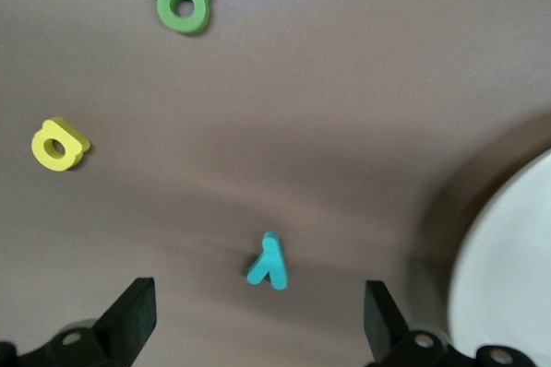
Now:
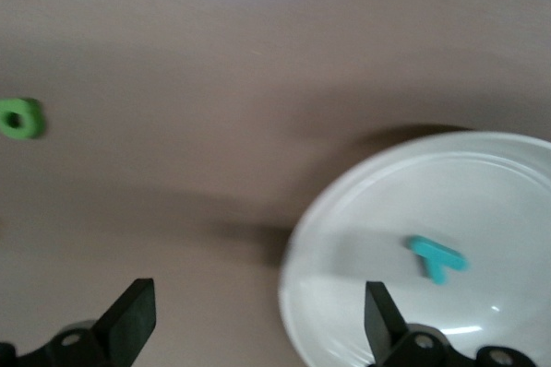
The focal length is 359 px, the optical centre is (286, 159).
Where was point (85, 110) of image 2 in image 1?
[268, 14]
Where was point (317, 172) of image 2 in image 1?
[511, 137]
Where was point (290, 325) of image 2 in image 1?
[454, 304]
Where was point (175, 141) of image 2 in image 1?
[365, 72]
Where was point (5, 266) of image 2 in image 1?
[93, 192]
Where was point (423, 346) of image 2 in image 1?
on the gripper
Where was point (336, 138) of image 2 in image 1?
[543, 102]
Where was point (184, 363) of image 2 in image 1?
[278, 343]
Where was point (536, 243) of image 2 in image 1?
out of view
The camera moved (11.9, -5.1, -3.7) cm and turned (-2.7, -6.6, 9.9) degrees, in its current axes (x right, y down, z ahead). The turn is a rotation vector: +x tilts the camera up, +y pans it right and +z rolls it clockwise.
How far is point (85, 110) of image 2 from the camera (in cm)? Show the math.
Match in image 1: (268, 14)
Lens distortion: small
Without the rotation = (268, 14) rotated by (2.7, 6.6, -9.9) degrees = (283, -4)
Shift in x = 283 − 85 = 198 px
Pixels from centre = 283 − 286 = -3 px
Depth = (focal length × move right − pixels from centre × move ahead) ÷ shift = (359 × 11.9 − (-3) × (-3.7)) ÷ 198 = (4272.1 − 11.1) ÷ 198 = 4261 ÷ 198 = 21.5 cm
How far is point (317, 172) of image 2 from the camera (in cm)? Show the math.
Match in image 1: (511, 137)
Lens distortion: small
Without the rotation = (511, 137) rotated by (2.7, 6.6, -9.9) degrees = (565, 72)
Shift in x = 565 − 317 = 248 px
Pixels from centre = 565 − 286 = 279 px
Depth = (focal length × move right − pixels from centre × move ahead) ÷ shift = (359 × 11.9 − 279 × (-3.7)) ÷ 248 = (4272.1 − (-1032.3)) ÷ 248 = 5304.4 ÷ 248 = 21.4 cm
